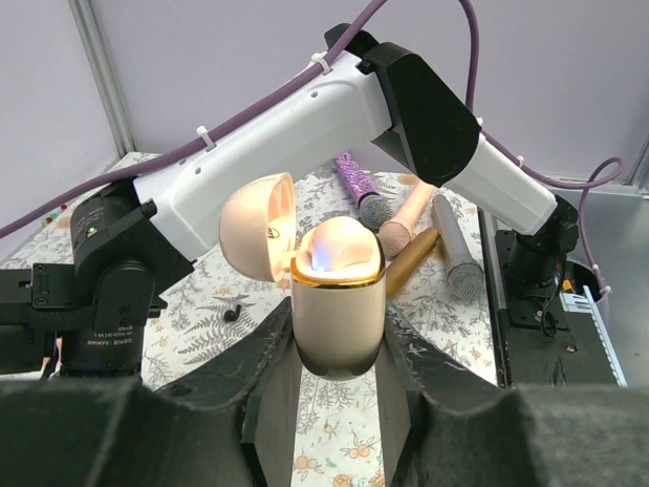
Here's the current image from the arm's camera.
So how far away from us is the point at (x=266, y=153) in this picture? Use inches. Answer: 12.1 in
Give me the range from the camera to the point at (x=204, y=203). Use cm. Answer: 30.4 cm
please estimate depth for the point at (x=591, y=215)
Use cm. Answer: 74.8 cm
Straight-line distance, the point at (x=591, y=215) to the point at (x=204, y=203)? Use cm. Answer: 69.6 cm
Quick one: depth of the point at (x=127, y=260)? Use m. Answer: 0.292 m
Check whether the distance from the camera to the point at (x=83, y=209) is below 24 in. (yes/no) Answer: yes
